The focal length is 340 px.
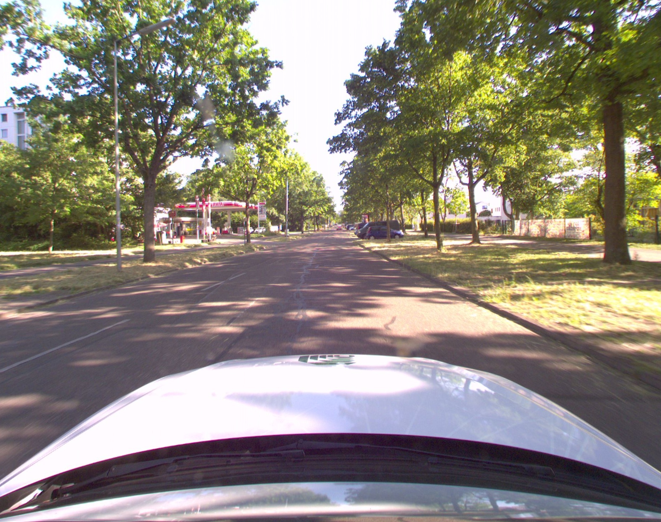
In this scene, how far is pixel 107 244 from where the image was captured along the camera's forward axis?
30289mm

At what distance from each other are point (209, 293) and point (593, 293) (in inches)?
321

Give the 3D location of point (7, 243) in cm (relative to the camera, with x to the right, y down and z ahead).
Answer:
(-3072, -170, 3190)

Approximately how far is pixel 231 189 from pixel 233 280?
20.2 m

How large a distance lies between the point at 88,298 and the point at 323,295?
6.43 m

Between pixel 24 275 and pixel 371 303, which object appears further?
pixel 24 275

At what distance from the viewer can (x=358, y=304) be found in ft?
22.1

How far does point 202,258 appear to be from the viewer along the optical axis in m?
18.4

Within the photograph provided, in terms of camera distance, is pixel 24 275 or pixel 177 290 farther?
pixel 24 275

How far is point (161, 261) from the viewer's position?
663 inches

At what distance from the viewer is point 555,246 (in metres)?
19.5

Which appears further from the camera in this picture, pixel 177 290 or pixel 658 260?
pixel 658 260

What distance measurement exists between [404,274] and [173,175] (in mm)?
30544

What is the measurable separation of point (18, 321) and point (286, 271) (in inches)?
271

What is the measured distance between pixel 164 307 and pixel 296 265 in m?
6.86

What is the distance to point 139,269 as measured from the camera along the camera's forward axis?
13.0 meters

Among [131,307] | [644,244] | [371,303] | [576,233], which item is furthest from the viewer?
[576,233]

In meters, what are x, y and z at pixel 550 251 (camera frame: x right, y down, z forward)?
(9.99, -0.46, 15.93)

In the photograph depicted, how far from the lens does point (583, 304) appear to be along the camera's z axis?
6201 millimetres

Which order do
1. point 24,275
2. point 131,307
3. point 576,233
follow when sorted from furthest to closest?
1. point 576,233
2. point 24,275
3. point 131,307

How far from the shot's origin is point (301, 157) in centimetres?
4658

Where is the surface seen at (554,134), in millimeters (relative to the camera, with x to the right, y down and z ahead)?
(8985, -5047, 13591)

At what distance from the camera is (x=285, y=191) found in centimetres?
4591
